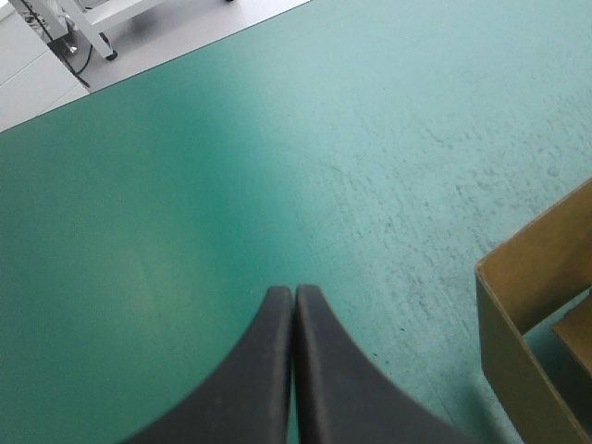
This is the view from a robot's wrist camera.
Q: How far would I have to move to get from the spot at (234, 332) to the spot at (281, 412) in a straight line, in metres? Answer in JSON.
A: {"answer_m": 0.357}
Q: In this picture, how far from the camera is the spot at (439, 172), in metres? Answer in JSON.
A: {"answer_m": 0.437}
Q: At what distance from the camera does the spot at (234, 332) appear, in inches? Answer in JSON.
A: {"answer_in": 16.1}
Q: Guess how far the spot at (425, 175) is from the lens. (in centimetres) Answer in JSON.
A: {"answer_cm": 43.9}
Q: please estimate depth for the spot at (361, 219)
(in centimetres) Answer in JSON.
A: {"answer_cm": 43.2}
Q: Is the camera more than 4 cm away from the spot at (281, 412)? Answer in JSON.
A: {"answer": true}
